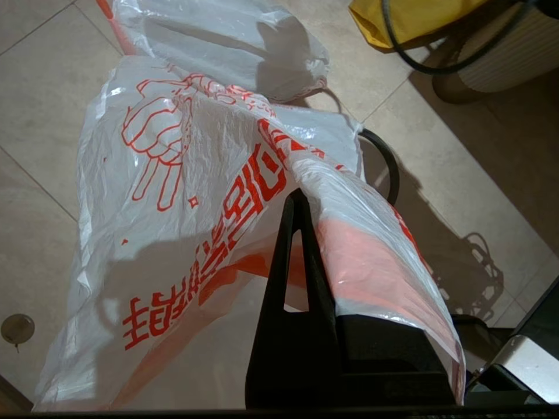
Input: If I'm looking through this camera, how far away is point (338, 74), in mm?
Output: 906 mm
Input: What's the z-distance of point (402, 187) from the camera, in mm?
Output: 923 mm
Input: How far into the scene is point (425, 167), counting from the camera, in mm?
Output: 938 mm
